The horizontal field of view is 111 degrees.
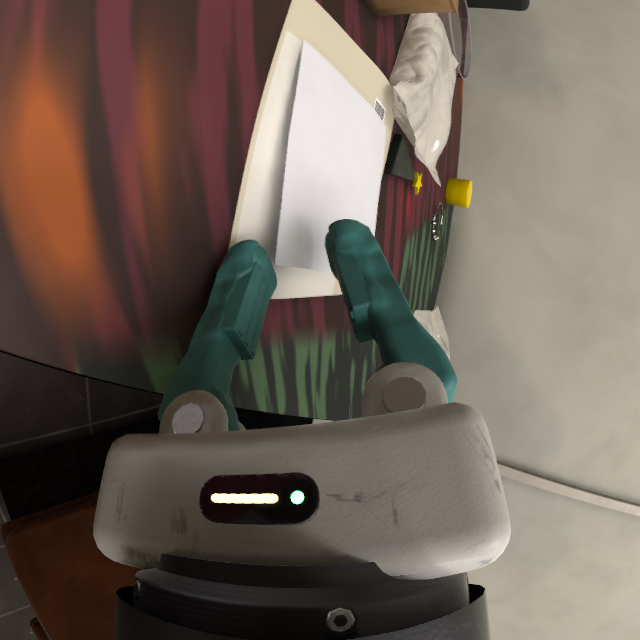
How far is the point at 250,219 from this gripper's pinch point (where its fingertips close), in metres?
0.026

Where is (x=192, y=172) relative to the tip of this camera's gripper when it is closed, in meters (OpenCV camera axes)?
(-0.035, -0.025, -0.023)

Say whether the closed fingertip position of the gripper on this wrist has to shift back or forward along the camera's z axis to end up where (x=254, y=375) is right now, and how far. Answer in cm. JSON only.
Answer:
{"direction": "forward", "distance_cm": 3.9}

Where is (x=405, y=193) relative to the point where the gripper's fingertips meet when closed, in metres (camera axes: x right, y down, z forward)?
(0.082, -0.086, 0.146)

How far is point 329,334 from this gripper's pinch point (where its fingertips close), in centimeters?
10.2

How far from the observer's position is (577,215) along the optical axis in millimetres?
383

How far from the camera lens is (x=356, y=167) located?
0.164 m

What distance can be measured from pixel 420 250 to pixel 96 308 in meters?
0.330

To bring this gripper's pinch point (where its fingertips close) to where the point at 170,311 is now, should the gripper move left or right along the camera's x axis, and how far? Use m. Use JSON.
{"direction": "left", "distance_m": 0.045}

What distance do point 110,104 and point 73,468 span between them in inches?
29.13

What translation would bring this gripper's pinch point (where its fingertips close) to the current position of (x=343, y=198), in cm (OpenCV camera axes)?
(1.9, -3.7, 3.8)

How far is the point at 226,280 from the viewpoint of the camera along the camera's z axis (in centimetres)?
10.7

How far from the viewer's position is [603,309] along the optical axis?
37.3cm

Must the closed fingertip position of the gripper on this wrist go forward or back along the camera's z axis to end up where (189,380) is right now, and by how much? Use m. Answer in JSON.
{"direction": "back", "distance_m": 0.038}

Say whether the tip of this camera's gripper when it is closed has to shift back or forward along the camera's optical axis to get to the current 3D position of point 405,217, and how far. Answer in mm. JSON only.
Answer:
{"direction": "forward", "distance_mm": 161}

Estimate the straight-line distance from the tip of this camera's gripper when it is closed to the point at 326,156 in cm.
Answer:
5.4

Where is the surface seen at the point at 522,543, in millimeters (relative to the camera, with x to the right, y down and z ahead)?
(379, 419, 438)

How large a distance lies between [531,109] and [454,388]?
1.923 ft

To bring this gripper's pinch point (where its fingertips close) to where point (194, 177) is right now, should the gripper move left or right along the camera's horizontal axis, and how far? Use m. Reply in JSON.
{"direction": "left", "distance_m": 0.035}

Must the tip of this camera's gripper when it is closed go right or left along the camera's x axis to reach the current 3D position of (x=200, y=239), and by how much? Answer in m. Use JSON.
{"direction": "left", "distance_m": 0.035}
